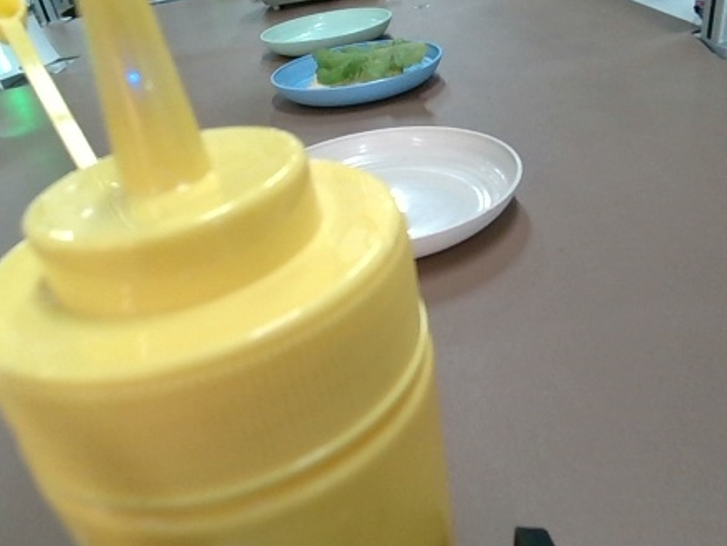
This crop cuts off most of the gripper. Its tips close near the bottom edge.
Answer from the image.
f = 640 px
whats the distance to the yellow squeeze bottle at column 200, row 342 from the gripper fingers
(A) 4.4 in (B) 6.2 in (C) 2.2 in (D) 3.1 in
(A)
